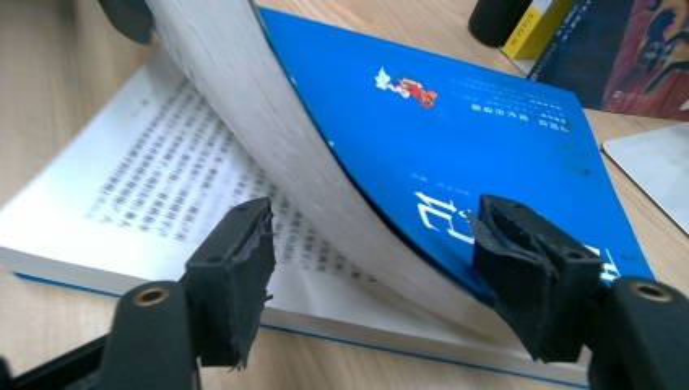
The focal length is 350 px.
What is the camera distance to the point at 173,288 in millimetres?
64

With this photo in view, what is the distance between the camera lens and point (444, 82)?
0.641ft

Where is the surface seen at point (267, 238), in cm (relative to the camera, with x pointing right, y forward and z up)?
(-1.8, 8.5, -1.0)

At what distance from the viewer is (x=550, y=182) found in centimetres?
16.2

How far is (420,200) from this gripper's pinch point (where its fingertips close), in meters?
0.024

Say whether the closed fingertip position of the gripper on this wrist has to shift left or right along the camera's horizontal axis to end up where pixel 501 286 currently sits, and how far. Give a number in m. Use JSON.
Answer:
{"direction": "right", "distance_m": 0.028}

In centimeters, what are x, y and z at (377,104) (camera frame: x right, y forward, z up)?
(1.6, 17.2, 4.4)

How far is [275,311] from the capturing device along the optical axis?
120 millimetres

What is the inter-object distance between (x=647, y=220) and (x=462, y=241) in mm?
175

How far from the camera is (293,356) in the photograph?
0.127 metres

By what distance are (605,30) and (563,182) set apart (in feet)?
0.446

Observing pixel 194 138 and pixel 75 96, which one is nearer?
pixel 194 138

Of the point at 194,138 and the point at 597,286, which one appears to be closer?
the point at 597,286

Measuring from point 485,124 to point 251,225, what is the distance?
14.3cm

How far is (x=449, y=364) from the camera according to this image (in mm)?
138

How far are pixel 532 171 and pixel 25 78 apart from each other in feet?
0.834

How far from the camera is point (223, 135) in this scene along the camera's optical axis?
0.160 meters

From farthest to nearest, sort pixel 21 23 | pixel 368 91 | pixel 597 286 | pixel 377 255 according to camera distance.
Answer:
pixel 21 23, pixel 368 91, pixel 377 255, pixel 597 286

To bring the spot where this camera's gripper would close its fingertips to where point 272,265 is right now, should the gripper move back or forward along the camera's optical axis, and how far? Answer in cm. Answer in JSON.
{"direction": "back", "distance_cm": 2.2}

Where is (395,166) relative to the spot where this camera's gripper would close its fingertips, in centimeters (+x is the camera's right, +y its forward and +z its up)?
(1.2, 2.8, 1.8)

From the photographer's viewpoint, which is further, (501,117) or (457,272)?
(501,117)

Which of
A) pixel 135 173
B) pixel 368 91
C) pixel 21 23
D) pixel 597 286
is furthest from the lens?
pixel 21 23

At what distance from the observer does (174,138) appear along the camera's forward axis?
0.503 ft

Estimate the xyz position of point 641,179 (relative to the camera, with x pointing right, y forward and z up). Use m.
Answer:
(0.195, 0.230, 0.010)

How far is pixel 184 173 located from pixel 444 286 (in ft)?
0.361

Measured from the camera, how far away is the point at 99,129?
14.7cm

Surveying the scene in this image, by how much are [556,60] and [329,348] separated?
0.238 metres
